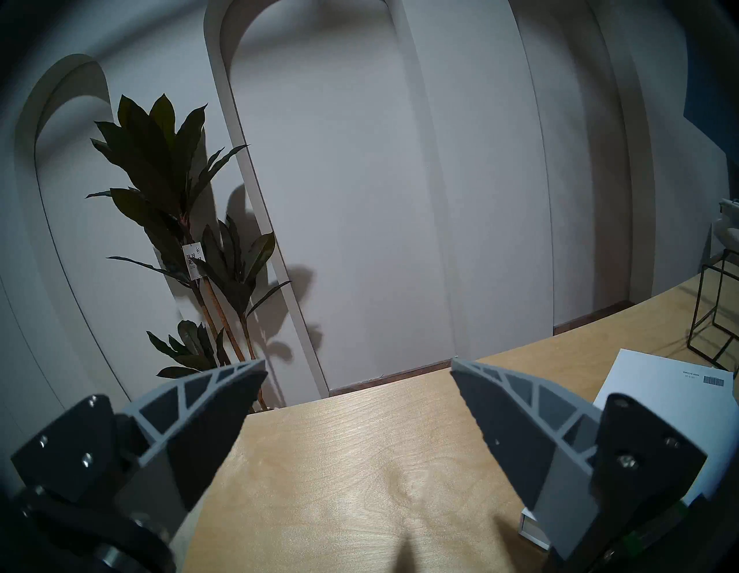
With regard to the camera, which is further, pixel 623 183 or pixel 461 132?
pixel 623 183

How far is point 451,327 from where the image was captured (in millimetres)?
1577

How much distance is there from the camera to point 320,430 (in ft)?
1.332

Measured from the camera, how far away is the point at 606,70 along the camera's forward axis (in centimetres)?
118.4

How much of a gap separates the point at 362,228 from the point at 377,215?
9.7cm

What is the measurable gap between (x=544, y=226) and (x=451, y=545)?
1374 mm

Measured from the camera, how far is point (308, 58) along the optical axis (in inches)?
44.25

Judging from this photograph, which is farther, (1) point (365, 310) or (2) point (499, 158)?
(1) point (365, 310)

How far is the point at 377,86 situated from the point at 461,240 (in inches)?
30.99

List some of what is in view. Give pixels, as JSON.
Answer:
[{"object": "thick white hardcover", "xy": [656, 403]}]

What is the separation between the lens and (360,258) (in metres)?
1.423

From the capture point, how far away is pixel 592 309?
1.635m

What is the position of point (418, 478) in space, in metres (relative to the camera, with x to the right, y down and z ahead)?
(0.064, 0.224, 0.303)

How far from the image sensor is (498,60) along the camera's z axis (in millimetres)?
1008

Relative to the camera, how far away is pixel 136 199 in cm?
81.3

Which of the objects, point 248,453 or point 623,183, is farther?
point 623,183

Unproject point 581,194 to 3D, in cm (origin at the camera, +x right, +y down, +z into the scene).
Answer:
(122.0, -50.4, 140.3)

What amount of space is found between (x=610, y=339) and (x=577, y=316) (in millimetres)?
1559
